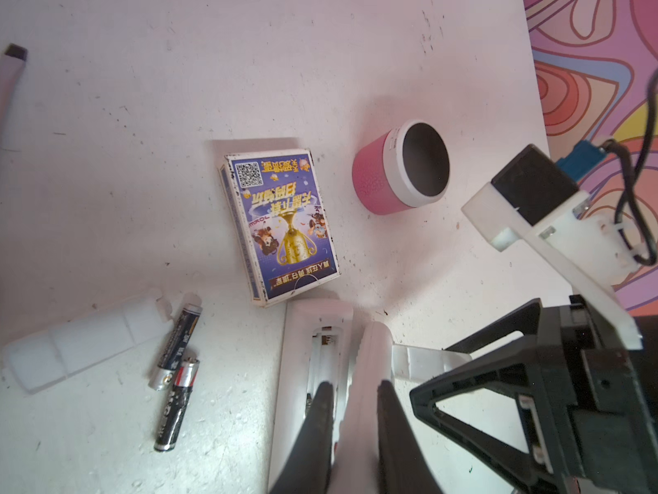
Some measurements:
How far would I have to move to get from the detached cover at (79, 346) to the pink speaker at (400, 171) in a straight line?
20.0 cm
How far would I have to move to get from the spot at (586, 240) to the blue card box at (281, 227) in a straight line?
17.1 cm
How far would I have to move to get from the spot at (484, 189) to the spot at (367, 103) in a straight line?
15.6 cm
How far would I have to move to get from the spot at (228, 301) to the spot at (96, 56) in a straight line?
14.3 cm
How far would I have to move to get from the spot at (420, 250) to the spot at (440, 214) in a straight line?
5.1 cm
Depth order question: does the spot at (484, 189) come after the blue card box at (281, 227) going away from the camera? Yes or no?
No.
